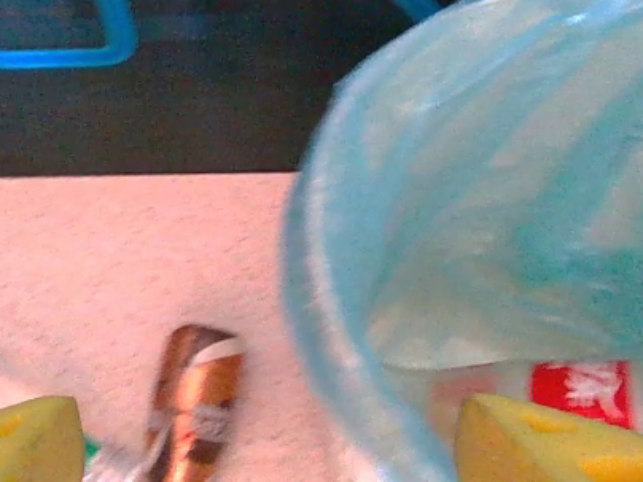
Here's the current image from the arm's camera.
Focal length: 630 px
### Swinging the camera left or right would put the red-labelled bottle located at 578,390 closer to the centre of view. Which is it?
right

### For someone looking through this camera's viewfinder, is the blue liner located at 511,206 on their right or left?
right

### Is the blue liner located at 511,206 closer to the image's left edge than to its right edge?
no

